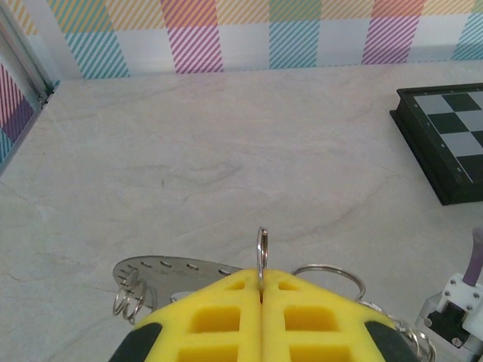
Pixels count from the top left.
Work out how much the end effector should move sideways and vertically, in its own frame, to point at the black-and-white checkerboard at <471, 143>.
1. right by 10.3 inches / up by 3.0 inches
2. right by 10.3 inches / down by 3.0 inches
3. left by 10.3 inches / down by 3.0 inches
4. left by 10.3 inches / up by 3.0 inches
2. right by 10.3 inches / down by 3.0 inches
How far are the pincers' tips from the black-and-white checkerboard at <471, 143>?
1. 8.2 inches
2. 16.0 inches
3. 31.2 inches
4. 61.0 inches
2. 16.0 inches
